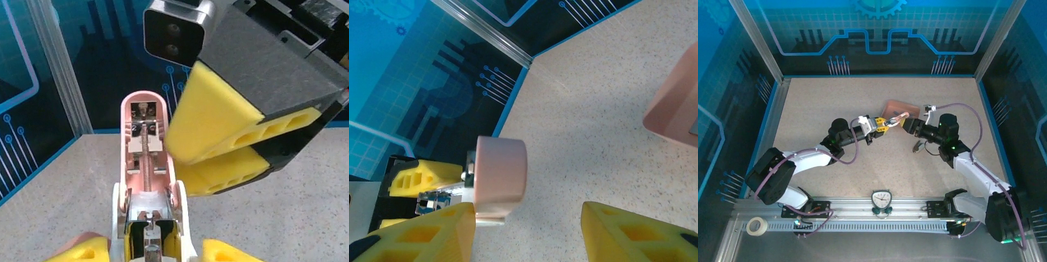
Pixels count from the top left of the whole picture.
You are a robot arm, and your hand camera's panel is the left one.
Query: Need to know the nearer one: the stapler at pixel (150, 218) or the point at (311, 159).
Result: the stapler at pixel (150, 218)
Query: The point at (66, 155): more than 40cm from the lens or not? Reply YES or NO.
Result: YES
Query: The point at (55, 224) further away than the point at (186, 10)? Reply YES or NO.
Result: YES
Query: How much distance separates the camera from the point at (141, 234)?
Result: 9.5cm
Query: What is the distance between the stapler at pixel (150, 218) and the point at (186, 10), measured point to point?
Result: 13.7cm
